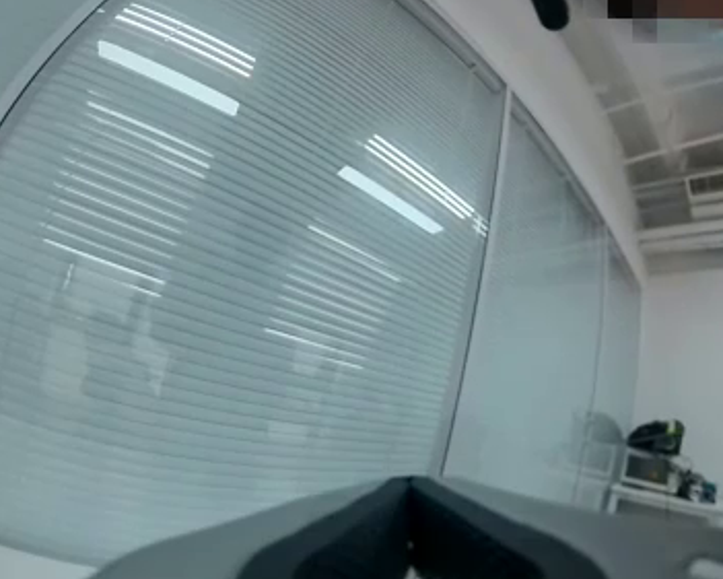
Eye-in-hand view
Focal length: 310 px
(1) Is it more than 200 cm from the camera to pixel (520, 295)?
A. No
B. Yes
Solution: A. No
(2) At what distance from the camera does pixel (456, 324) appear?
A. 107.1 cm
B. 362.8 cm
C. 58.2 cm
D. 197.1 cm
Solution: A. 107.1 cm
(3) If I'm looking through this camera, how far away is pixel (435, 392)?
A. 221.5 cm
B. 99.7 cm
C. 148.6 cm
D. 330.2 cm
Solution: B. 99.7 cm
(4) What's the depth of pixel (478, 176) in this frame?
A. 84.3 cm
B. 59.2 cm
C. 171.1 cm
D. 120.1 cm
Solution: D. 120.1 cm
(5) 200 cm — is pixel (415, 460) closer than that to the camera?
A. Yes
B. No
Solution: A. Yes
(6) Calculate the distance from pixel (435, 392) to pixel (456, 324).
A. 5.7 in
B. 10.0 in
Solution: B. 10.0 in
